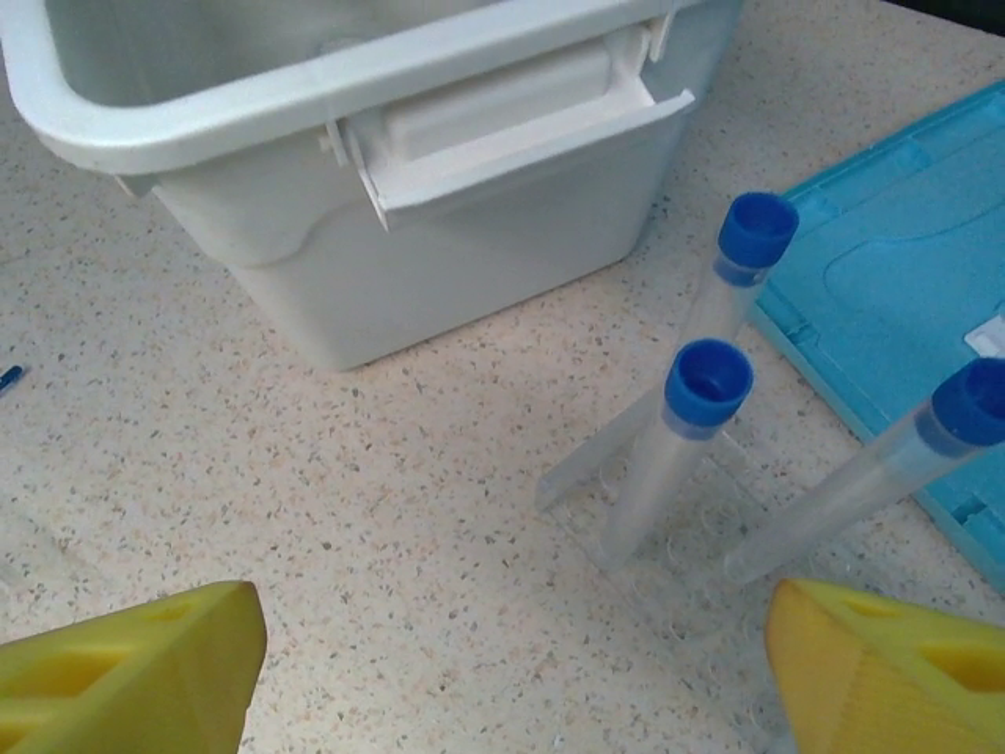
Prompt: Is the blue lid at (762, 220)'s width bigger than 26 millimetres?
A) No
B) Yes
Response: A

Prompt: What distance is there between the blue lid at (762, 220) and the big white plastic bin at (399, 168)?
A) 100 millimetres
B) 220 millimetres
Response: A

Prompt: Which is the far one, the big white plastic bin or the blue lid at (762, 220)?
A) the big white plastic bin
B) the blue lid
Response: A

